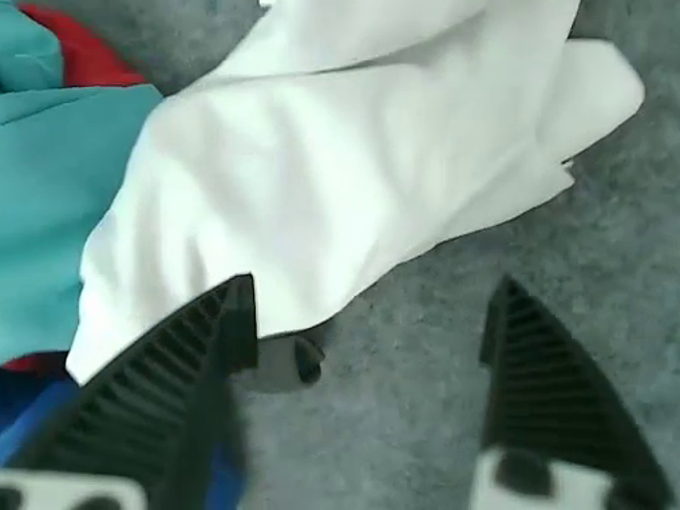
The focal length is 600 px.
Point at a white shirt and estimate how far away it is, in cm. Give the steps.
Position in the image: (387, 123)
Opposite edges: (143, 128), (635, 71)
Size in pixels = √((635 - 143)² + (128 - 71)²) = 495 px
True size ≈ 18.8 cm
Distance from the camera = focal length · true size / size in pixels = 600 · 18.8 / 495 = 22.8 cm
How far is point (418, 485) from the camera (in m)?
0.267
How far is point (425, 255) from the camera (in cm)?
26.0
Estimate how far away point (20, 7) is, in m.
0.246
